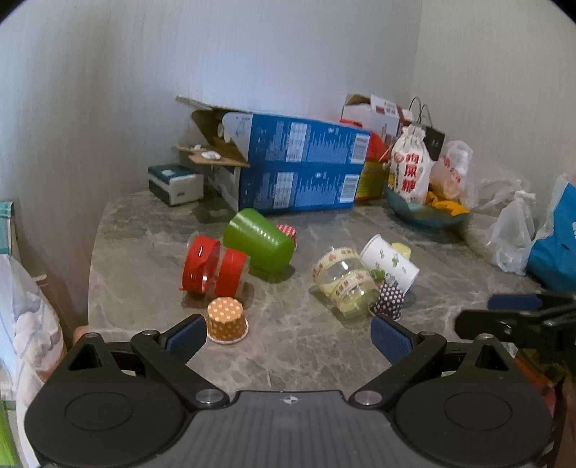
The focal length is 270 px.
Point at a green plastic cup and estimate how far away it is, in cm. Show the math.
Location: (248, 233)
Opposite edges: (230, 220), (287, 265)
Size in pixels = sqrt((287 - 230)^2 + (265 - 220)^2) = 73 px
Actual size ≈ 9.7 cm
Distance = focal length * actual size / size in pixels = 270 * 9.7 / 73 = 35.9 cm
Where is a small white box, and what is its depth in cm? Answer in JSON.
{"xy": [175, 184], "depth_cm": 50.3}
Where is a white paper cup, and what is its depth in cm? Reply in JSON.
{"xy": [385, 264], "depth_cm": 33.6}
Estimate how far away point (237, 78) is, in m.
0.577
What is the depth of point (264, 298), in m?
0.324
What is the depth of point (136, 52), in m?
0.405
